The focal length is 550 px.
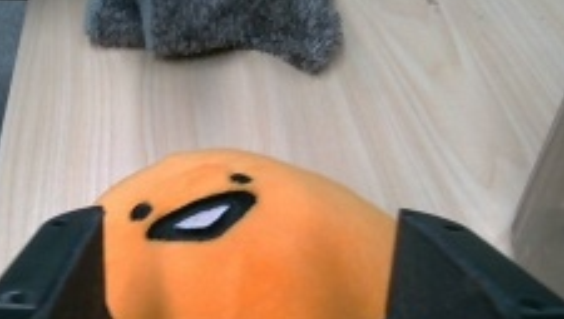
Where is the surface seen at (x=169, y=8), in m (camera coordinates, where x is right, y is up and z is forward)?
(-0.063, 0.083, 0.304)

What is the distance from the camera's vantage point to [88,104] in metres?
0.296

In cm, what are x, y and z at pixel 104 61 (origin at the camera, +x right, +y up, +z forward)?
(-10.7, 5.9, 32.1)

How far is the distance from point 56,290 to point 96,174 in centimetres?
20.4

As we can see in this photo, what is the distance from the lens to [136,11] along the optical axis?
1.056 feet

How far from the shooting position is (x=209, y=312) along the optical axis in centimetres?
10.7

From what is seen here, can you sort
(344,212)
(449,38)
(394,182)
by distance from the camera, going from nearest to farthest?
(344,212)
(394,182)
(449,38)

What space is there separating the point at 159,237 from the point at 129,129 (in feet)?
0.563

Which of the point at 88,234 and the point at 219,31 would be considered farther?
the point at 219,31

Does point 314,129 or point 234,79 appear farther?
point 234,79

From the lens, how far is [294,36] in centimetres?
31.3

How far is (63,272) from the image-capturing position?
0.071m

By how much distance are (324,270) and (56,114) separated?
0.232 m

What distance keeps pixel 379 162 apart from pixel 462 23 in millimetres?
128

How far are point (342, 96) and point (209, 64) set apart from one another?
79 millimetres

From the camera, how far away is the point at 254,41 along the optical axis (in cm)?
32.7

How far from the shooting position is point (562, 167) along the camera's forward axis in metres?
0.204

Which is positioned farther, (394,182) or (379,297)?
(394,182)

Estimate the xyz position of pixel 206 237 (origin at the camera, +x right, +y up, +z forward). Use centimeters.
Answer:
(-1.7, -1.8, 12.2)

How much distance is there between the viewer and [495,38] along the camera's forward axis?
0.345 metres

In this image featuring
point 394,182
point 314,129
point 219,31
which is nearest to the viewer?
point 394,182

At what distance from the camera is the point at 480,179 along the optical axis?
10.60 inches
